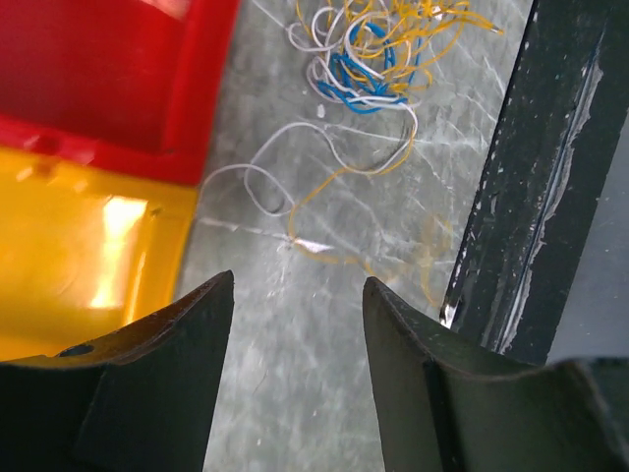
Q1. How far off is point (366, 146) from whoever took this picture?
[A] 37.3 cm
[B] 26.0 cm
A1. B

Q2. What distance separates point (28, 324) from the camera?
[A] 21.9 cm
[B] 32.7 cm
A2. A

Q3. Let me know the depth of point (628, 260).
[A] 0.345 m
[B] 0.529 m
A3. A

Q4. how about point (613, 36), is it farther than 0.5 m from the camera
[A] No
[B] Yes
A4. A

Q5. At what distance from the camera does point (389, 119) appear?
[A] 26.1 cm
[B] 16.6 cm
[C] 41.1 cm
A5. A

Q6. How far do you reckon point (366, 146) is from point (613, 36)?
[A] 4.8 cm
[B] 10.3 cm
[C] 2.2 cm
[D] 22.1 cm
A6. D

